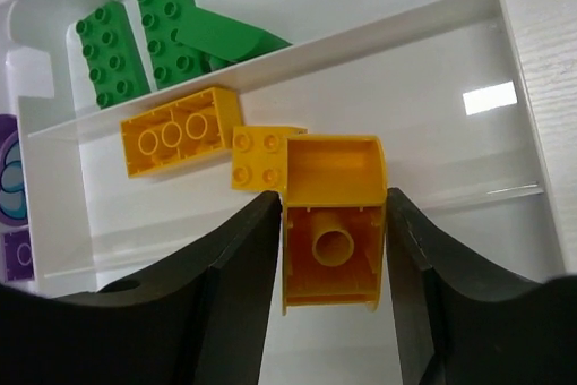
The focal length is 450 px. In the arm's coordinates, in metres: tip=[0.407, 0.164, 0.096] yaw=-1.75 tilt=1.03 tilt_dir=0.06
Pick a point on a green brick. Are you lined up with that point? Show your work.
Green brick: pixel (117, 76)
Where the gripper would land if it went straight down: (331, 198)
Error right in the image ~ -0.156 m
Error up in the image ~ 0.069 m
Image right, in the arm's axes = (cos(yaw), sin(yaw)) = (cos(-1.75), sin(-1.75)) = (-0.178, -0.984)
Image up, in the arm's axes = (-sin(yaw), cos(yaw)) = (0.984, -0.178)
Move = error right * image right + error up * image up = -0.156 * (-0.178, -0.984) + 0.069 * (0.984, -0.178) = (0.096, 0.141) m
Goal = tip + move = (0.407, 0.164) + (0.096, 0.141) = (0.503, 0.305) m
Length of the move = sqrt(0.096**2 + 0.141**2) = 0.171 m
Lined up (within 0.02 m)? 0.171 >= 0.02, so no
